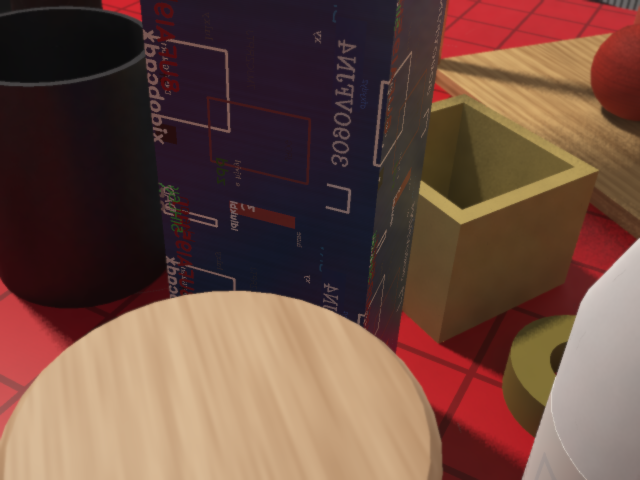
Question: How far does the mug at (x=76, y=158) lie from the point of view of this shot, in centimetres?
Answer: 30.7

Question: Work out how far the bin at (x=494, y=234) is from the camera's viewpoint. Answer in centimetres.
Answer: 32.1

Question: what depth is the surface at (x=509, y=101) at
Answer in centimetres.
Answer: 52.6

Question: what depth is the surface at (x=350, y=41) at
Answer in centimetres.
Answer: 17.6

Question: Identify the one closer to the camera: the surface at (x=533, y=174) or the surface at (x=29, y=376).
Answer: surface at (x=29, y=376)

